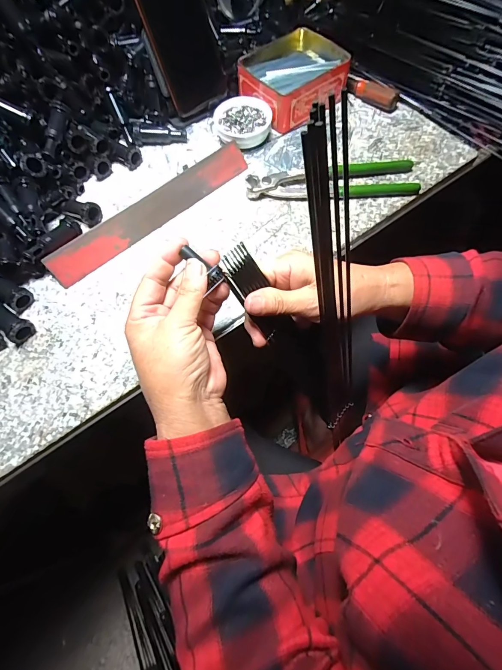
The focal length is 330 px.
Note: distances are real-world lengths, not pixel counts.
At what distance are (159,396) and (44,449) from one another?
0.159 meters

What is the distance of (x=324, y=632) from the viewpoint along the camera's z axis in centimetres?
21.3

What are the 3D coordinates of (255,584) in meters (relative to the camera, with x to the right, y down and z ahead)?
(0.003, 0.164, 0.220)

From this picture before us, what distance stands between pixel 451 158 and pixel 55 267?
48.4 centimetres

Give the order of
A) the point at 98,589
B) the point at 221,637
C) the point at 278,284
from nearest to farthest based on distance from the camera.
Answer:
the point at 221,637 → the point at 278,284 → the point at 98,589

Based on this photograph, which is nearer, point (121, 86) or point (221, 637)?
point (221, 637)

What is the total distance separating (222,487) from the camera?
221 mm

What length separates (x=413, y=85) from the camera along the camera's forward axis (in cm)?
46.2

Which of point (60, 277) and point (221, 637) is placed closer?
point (221, 637)

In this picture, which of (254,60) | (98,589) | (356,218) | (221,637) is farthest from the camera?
(98,589)

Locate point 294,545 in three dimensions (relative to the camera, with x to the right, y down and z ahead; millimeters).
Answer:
(45, 219, 348)

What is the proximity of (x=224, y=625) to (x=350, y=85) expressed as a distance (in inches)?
24.58

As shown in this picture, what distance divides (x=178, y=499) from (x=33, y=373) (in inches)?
8.20

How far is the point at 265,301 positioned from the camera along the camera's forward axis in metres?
0.266

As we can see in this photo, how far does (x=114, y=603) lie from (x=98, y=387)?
3.045ft

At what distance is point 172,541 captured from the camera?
0.706ft

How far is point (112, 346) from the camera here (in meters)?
0.332

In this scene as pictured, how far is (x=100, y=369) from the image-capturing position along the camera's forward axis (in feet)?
1.060

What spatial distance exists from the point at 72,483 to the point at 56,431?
56.2 centimetres

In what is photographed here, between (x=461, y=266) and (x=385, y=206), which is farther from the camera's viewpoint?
(x=385, y=206)

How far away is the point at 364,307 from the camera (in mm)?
272

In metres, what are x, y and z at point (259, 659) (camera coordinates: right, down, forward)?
(0.005, 0.197, 0.203)

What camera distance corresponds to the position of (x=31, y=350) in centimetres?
33.4
